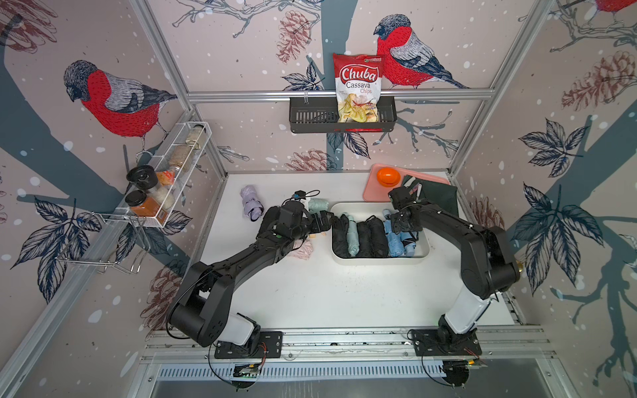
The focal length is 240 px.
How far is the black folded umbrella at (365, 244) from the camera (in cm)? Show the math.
Endpoints: (365, 232), (365, 257)
Physical span ≈ 9.6 cm
Span in pixels = 257 - 232 = 25 px
Distance = focal length × physical span / span in pixels = 240 × 9.6 / 25 = 92.2 cm
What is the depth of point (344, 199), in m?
1.106
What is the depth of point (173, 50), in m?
0.825
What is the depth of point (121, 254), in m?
0.679
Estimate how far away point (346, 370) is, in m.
0.708
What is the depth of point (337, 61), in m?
0.833
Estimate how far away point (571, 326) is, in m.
0.678
